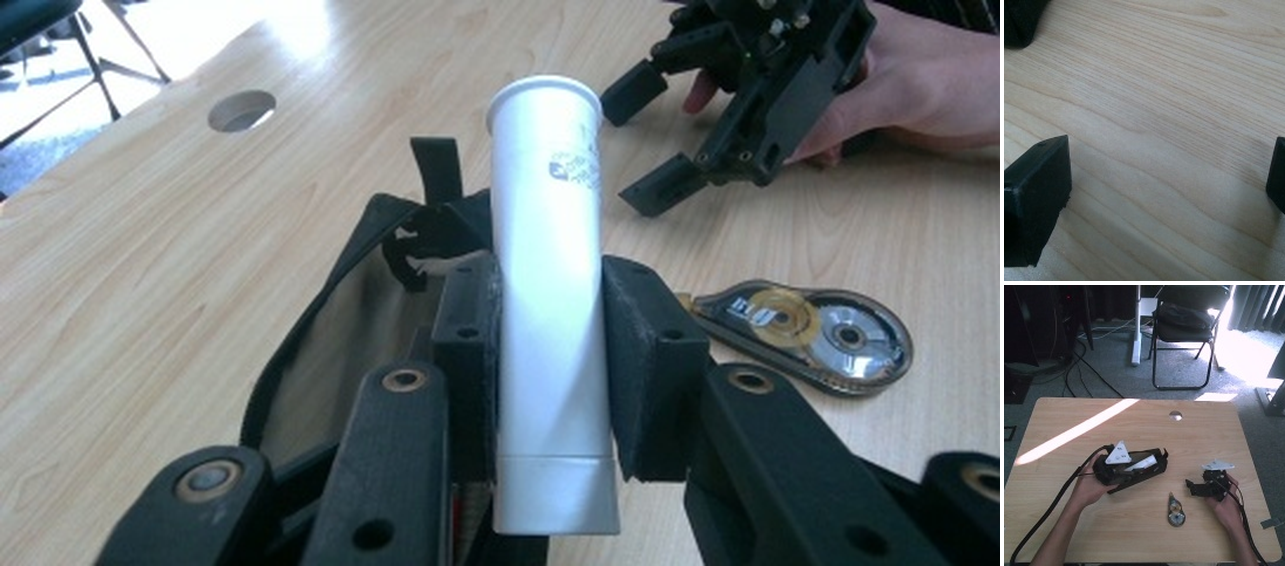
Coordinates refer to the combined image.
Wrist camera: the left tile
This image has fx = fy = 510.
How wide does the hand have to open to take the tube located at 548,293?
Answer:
1.9cm
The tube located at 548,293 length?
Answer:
8.9cm
